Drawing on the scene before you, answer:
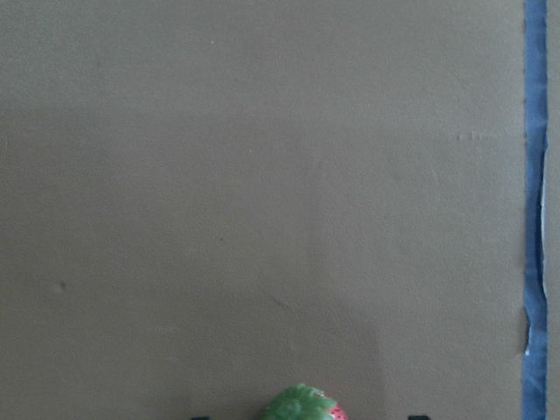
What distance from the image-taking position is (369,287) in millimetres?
169

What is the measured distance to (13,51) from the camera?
187 millimetres

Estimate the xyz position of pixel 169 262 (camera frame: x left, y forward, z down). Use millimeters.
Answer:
(47, 172, 21)

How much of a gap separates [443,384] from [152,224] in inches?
5.39

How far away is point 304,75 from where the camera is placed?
181mm

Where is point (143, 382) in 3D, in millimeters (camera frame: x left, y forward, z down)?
(56, 167, 70)

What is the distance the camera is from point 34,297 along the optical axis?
0.565 ft

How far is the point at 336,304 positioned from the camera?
0.553 feet

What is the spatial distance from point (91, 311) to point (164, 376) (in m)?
0.041

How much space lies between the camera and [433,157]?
6.90 inches

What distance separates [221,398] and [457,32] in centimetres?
18.8

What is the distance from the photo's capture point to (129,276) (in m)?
0.172

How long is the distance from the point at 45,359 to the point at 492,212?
19.7 cm

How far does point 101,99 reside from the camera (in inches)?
7.19

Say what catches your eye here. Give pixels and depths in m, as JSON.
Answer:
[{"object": "tiny red strawberry", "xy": [303, 404], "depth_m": 0.159}]
